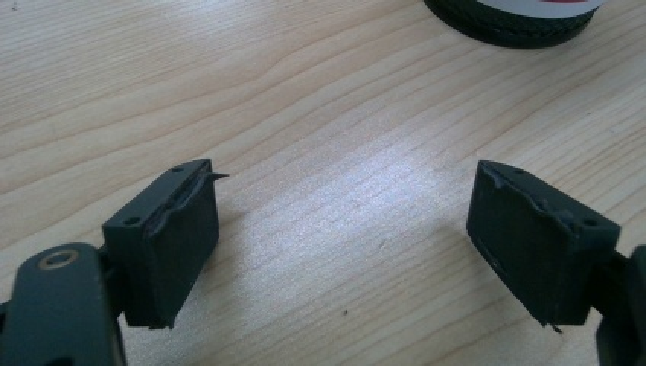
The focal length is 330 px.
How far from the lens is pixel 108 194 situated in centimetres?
10.7

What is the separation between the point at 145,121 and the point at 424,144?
10.2cm

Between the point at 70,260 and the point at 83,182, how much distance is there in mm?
59

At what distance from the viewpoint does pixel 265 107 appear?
125 mm

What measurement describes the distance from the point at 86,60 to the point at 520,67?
7.08 inches

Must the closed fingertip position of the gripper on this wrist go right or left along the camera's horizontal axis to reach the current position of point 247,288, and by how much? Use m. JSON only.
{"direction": "left", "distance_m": 0.032}

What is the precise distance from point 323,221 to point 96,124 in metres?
0.090

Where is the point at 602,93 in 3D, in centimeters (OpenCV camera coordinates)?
(11.5, -3.6, 13.4)

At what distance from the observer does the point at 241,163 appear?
0.114m

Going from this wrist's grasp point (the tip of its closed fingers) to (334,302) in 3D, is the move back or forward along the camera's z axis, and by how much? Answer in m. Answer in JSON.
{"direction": "back", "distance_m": 0.017}

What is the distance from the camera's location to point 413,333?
0.092m

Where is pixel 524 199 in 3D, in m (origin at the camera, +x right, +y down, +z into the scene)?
(0.045, 0.004, 0.073)

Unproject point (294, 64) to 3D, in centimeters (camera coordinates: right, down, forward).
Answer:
(-1.1, -4.8, 13.5)

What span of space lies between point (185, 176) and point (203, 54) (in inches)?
3.03

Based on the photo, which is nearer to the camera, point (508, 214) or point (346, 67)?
point (508, 214)

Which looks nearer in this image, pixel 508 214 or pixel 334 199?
pixel 508 214

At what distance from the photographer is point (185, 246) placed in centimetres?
7.6

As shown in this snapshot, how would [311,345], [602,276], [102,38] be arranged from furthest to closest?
[102,38], [311,345], [602,276]

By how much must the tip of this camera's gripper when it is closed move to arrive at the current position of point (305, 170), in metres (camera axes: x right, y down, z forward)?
(-0.016, -0.011, 0.001)

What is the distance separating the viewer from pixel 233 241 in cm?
10.2

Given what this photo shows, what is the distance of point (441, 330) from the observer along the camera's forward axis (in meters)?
0.092

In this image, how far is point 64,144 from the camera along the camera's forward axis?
115 millimetres

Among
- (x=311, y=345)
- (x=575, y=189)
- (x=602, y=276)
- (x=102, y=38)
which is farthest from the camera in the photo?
(x=102, y=38)

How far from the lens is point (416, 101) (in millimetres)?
129

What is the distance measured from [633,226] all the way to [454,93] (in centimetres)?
7.4

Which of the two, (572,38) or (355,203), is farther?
(572,38)

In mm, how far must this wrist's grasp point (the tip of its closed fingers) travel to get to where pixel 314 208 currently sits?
14
